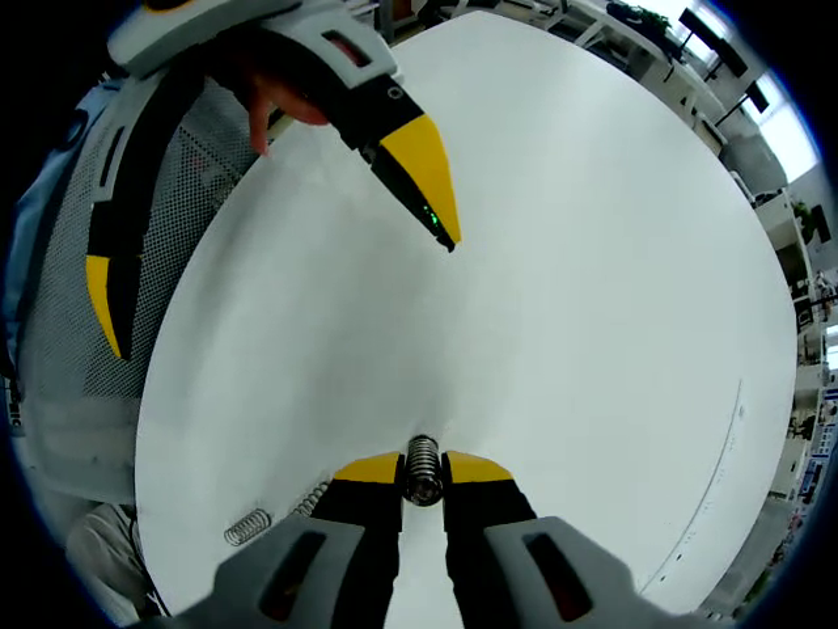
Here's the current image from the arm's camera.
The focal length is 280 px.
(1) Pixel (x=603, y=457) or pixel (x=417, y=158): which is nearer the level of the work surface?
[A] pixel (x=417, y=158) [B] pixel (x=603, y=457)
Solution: B
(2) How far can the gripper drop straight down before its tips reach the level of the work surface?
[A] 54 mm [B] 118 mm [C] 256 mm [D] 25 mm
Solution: D
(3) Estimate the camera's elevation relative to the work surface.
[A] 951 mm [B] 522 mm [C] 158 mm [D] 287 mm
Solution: C
